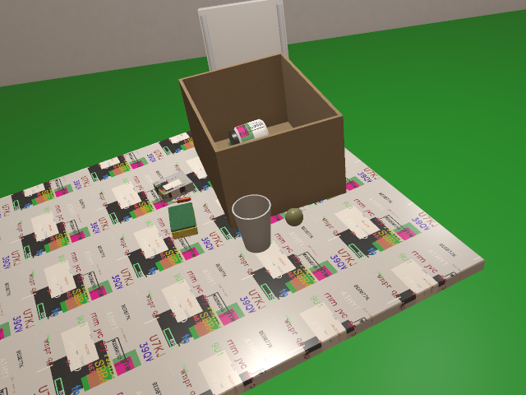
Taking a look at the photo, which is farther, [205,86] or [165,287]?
[205,86]

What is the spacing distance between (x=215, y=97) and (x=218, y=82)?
0.044 meters

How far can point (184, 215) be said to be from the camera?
136.3 cm

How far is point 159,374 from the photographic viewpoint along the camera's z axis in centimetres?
104.8

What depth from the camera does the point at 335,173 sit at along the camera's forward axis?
4.446 ft

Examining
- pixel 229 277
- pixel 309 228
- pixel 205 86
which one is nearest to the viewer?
pixel 229 277

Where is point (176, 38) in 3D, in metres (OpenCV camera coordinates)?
(-0.661, -1.213, 4.308)

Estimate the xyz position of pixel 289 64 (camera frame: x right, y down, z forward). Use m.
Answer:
(0.072, -0.356, 1.515)

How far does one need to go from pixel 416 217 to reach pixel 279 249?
32.4 centimetres

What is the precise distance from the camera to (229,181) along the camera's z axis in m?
1.269

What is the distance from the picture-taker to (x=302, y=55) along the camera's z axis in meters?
4.205

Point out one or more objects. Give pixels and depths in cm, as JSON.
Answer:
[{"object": "ball", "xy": [293, 216], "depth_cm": 129.9}, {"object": "box", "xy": [173, 186], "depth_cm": 146.9}]

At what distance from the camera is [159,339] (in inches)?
43.84

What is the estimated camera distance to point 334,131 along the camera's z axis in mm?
1284

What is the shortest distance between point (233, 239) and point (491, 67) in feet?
9.868

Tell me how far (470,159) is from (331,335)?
2.160 metres

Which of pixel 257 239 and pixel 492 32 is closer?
pixel 257 239

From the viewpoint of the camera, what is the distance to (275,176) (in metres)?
1.303
